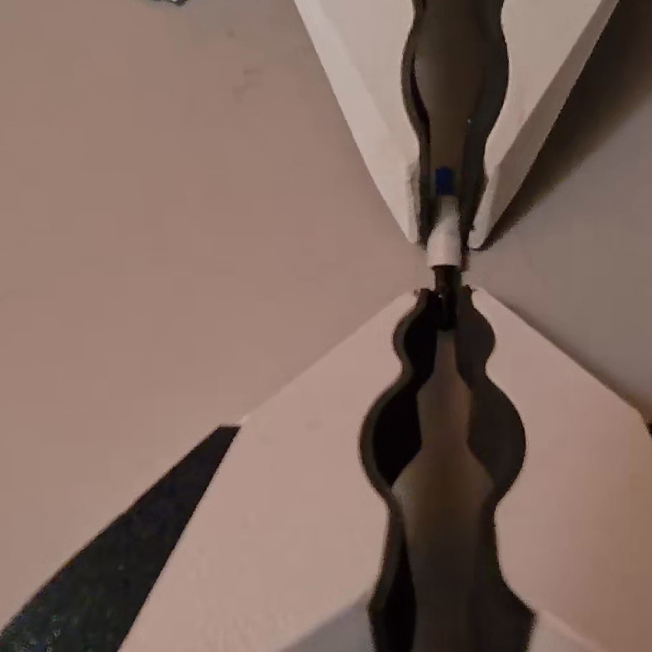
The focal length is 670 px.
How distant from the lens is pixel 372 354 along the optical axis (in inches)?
4.41

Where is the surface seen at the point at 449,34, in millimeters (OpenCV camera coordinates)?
(34, -74, 173)

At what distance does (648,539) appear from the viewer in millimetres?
72

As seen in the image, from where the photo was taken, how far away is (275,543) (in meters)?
0.08

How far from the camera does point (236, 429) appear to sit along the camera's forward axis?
98 millimetres

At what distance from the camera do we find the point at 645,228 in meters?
0.14

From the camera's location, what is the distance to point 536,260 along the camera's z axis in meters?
0.15

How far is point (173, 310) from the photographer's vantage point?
0.562 feet

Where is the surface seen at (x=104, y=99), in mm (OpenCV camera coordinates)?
(-56, -59, 196)

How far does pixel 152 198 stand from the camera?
18.3cm

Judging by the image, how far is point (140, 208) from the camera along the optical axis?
0.18 m
